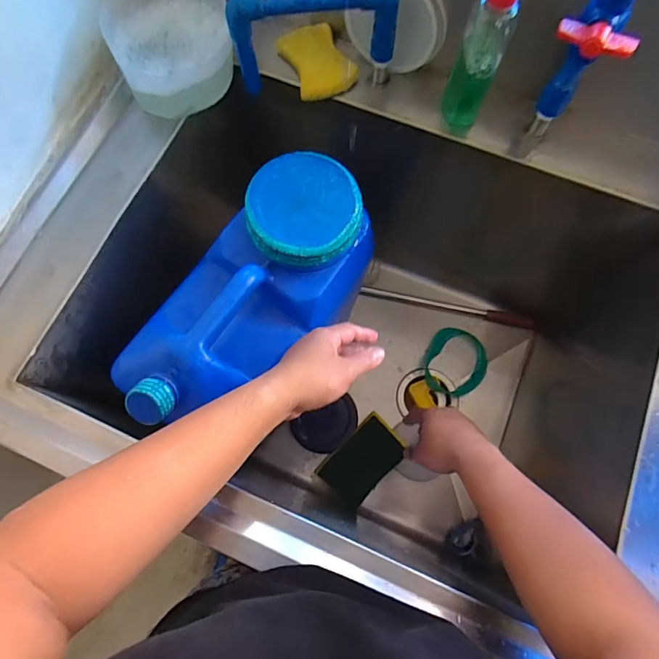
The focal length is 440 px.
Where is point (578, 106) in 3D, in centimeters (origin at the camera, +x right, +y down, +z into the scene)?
(29.1, -26.0, 50.7)

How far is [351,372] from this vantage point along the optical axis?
0.398m

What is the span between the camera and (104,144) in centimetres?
52.5

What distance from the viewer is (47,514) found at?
259 millimetres

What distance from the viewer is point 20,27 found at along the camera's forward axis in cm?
43.2

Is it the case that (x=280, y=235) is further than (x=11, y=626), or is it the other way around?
(x=280, y=235)

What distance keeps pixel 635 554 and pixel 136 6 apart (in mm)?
792

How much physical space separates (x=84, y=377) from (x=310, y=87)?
45.5cm

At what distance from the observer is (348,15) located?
0.517m

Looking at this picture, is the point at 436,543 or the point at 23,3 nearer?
the point at 23,3

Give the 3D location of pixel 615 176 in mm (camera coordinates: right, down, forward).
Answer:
(352, -188, 534)

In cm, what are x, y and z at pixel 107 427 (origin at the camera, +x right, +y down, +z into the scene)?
(-22.0, 9.7, 43.1)

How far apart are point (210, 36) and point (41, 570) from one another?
0.548 meters

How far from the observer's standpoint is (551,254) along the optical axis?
0.862 metres

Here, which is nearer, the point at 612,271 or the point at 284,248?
the point at 284,248

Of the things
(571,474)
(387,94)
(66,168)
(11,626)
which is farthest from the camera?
(571,474)

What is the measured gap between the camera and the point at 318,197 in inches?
18.06

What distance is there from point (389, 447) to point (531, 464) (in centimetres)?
24.4

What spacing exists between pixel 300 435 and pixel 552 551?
0.501 meters

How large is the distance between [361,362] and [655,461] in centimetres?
30.0

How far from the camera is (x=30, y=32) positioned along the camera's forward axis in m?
0.444

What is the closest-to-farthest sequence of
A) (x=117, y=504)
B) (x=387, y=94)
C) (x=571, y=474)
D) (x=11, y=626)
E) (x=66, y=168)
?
(x=11, y=626), (x=117, y=504), (x=66, y=168), (x=387, y=94), (x=571, y=474)

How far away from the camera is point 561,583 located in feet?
1.017
